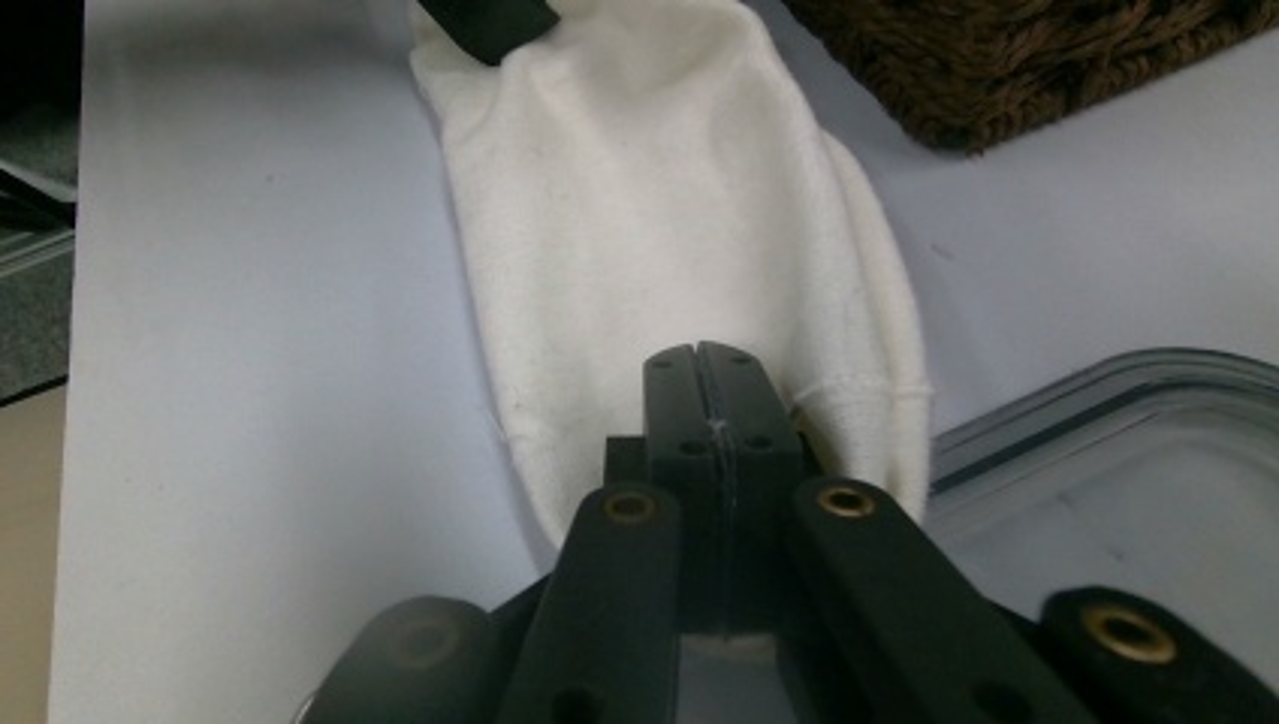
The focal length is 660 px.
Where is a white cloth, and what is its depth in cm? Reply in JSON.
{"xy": [674, 221], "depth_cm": 11.7}
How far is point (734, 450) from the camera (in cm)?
7.0
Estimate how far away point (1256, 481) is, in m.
0.10
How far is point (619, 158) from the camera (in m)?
0.13
